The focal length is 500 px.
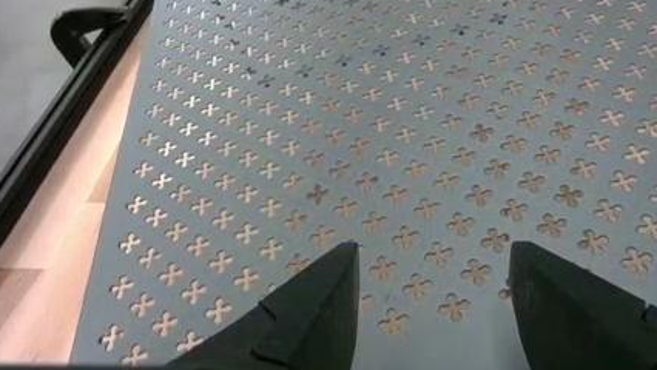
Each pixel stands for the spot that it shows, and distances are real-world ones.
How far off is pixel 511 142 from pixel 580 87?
1.27 inches

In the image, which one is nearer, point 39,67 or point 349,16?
point 349,16

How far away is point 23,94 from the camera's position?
2.308 metres

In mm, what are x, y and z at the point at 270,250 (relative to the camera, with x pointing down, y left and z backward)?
(19, 16, -150)

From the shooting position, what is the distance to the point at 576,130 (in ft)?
0.472

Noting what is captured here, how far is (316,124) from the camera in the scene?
0.178m

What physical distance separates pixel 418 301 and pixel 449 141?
55 mm

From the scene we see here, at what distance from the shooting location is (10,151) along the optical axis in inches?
81.61

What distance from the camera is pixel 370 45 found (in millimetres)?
196

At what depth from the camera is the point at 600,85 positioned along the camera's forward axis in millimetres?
151

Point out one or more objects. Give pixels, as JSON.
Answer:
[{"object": "grey mesh tray", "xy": [418, 122]}]

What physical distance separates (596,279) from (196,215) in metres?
0.124

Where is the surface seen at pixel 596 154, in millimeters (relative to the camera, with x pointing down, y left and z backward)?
(-9, -78, -137)

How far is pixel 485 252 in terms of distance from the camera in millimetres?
129

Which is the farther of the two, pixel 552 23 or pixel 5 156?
pixel 5 156

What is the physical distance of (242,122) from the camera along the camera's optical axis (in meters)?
0.189

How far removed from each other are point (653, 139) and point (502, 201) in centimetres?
4.9

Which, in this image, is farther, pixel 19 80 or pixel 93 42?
pixel 19 80
